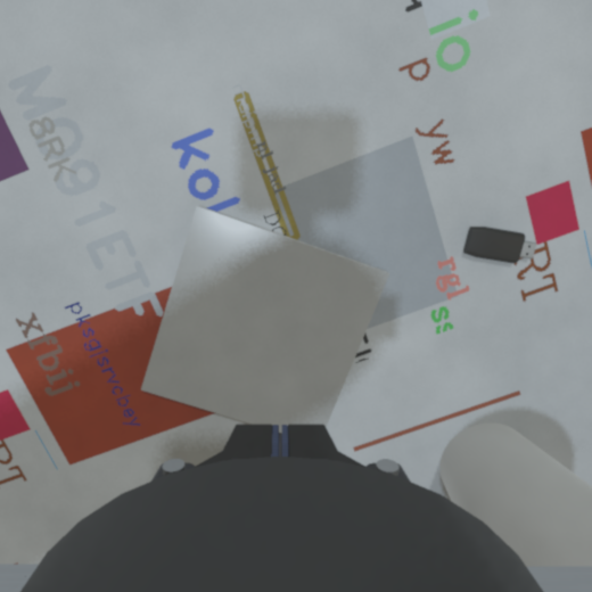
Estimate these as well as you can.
Input: Estimate how far the plug sits to the left or right of the gripper tips.
[A] 0.103 m to the left [B] 0.103 m to the right
Output: B
Input: Is the tool tip left of the cup?
[A] Yes [B] No
Output: A
Input: Check the distance from my fingertips to the tile.
[A] 0.105 m [B] 0.177 m
Output: A
Input: lateral offset of point [27, 37] from the gripper fingers?
[A] 0.109 m to the left [B] 0.109 m to the right
Output: A
